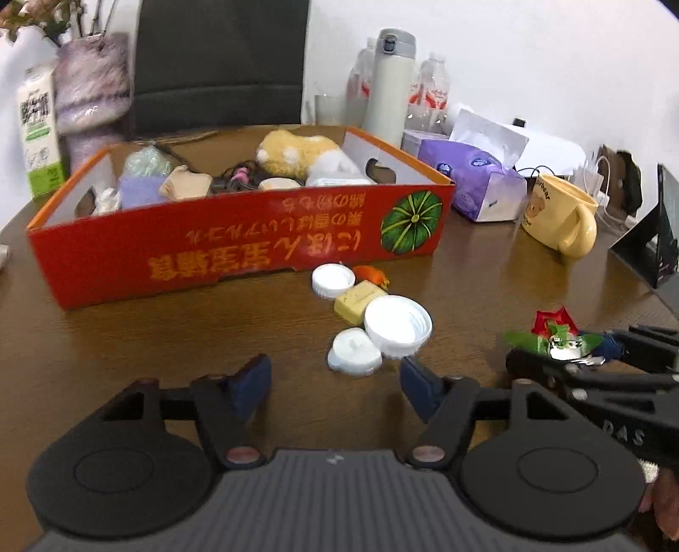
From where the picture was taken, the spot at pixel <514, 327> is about 21.4 cm away.
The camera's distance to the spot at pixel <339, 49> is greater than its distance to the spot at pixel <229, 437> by 38.2 cm.
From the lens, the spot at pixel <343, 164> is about 32.3 cm away.
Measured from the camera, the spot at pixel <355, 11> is 40.4 cm away.
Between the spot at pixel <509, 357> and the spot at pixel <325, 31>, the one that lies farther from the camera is the spot at pixel <325, 31>.
